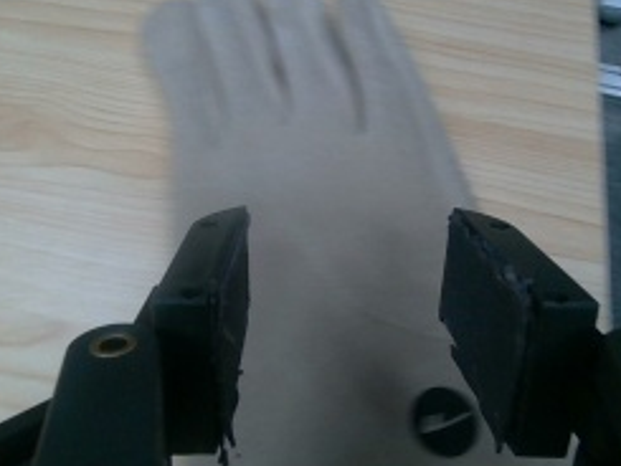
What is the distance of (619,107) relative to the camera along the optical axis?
3.344 ft

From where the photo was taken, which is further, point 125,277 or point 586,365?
point 125,277

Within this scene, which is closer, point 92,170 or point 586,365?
point 586,365

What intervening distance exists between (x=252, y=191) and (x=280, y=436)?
2.56 inches

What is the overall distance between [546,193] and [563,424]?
0.111 metres

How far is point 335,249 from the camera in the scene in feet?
0.442

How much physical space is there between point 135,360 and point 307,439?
68 mm

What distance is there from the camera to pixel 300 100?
0.551 feet

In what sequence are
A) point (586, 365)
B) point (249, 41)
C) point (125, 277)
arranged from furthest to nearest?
point (249, 41)
point (125, 277)
point (586, 365)

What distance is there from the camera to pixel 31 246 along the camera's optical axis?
0.158 metres

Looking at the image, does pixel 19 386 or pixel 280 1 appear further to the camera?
pixel 280 1

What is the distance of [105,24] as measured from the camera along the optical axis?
0.210m

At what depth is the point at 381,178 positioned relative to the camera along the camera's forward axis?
0.151 meters

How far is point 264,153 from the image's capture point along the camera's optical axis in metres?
0.160

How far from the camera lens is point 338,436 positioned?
12.1 centimetres

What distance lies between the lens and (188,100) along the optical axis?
17.9cm

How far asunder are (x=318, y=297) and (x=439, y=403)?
3.7 centimetres

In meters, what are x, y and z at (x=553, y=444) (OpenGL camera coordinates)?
(0.033, -0.028, -0.075)

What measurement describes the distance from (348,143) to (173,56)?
7.7 centimetres

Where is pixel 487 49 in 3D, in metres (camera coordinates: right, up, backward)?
(0.066, 0.068, -0.205)

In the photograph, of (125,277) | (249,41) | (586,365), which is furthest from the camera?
(249,41)

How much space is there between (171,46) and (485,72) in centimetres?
11.3

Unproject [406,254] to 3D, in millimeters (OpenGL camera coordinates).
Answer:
(23, -5, -132)
